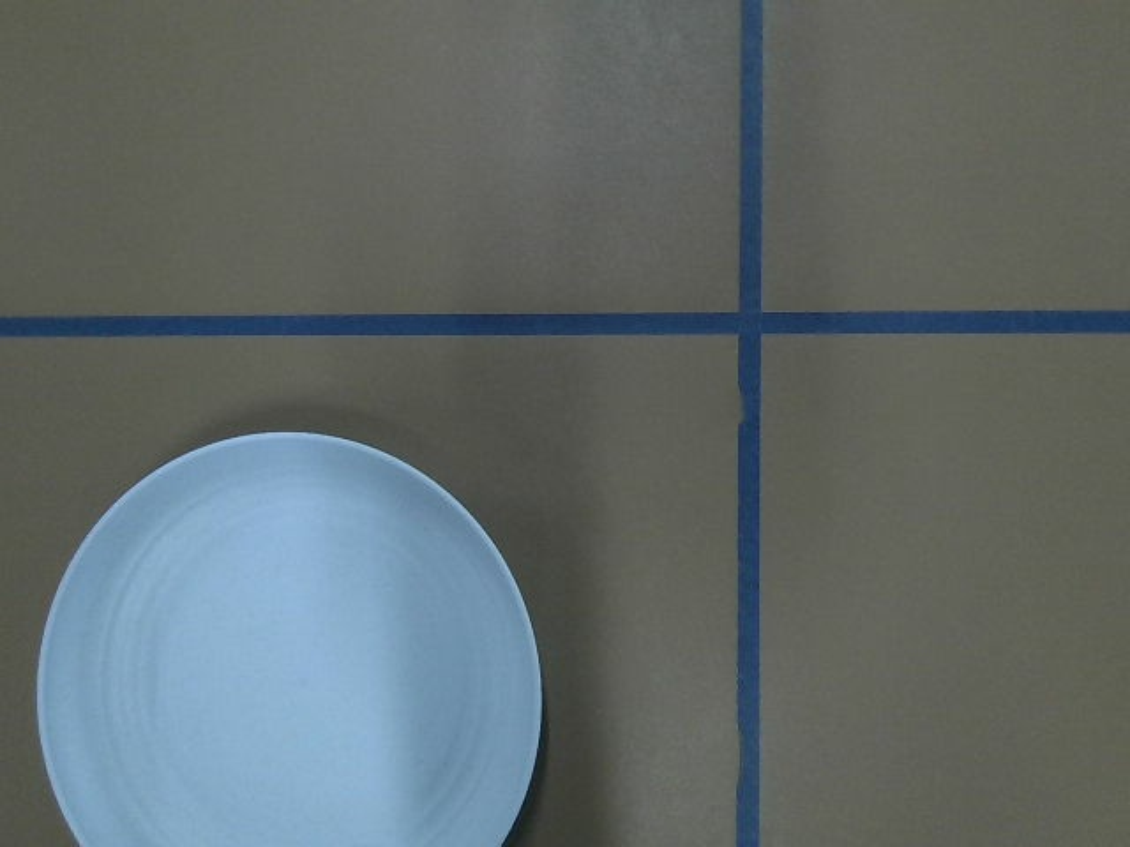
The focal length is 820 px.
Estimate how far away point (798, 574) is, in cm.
36.7
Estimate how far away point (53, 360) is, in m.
0.402
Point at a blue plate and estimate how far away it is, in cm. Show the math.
Pixel: (292, 643)
Endpoints: (43, 639), (534, 639)
Size in the image = 534 − 43 = 491 px
Real size ≈ 22.6 cm
Depth = focal length × real size ÷ size in the image = 820 × 22.6 ÷ 491 = 37.7 cm
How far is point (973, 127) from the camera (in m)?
0.372
